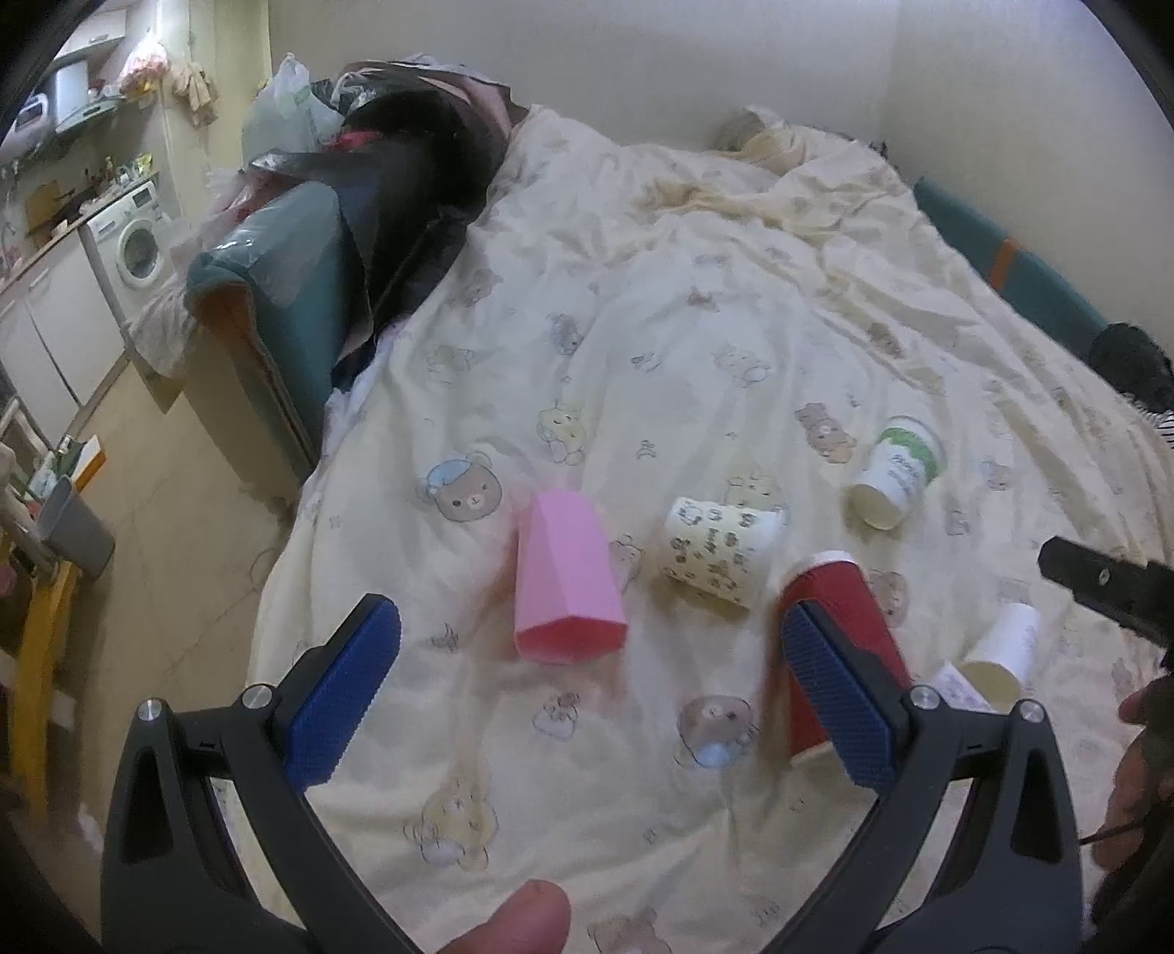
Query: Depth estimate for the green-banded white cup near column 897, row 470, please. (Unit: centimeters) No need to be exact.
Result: 30 centimeters.
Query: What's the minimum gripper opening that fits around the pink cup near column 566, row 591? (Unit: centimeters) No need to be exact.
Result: Somewhere near 6 centimeters.
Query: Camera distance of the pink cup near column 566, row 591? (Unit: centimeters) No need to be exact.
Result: I'd estimate 23 centimeters.
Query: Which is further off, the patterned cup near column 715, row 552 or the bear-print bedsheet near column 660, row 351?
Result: The bear-print bedsheet, I'd say.
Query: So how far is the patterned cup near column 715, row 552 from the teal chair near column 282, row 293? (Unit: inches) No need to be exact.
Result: I'd say 14 inches.
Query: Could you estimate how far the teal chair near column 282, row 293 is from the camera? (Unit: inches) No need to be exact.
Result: The depth is 11 inches.
